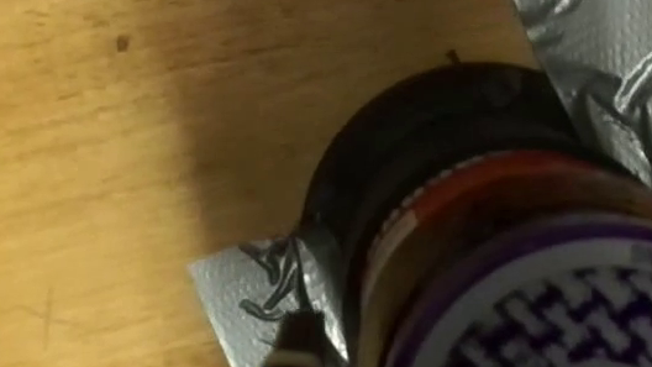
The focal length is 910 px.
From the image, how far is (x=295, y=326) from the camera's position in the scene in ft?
0.49

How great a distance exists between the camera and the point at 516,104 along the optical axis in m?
0.25

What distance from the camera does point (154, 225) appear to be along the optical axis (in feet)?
0.89

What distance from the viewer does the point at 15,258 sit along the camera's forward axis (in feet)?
0.90

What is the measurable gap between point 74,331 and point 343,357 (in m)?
0.08

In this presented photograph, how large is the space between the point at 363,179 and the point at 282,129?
0.127ft

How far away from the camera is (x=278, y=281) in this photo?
0.27 m

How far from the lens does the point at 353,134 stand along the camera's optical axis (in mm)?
259

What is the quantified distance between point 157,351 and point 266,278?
0.133 ft

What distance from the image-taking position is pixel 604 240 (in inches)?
5.44

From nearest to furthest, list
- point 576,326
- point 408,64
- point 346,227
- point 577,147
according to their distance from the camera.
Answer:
point 576,326 → point 577,147 → point 346,227 → point 408,64

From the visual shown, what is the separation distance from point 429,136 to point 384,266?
56 millimetres

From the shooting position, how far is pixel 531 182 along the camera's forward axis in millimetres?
168

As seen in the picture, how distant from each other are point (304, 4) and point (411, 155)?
0.214 feet

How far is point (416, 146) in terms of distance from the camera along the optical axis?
22.2 cm

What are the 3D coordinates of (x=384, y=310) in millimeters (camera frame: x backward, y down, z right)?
(-163, 23, 11)

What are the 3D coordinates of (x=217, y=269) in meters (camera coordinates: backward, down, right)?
(-0.273, 0.026, -0.032)

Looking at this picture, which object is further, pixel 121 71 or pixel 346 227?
pixel 121 71

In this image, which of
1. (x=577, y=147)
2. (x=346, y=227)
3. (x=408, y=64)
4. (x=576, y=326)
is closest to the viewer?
(x=576, y=326)

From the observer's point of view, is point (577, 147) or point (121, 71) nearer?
point (577, 147)

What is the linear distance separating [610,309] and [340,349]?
0.463ft

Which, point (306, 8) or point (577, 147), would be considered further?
point (306, 8)

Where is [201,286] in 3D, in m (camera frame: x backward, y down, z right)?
(-0.274, 0.031, -0.037)
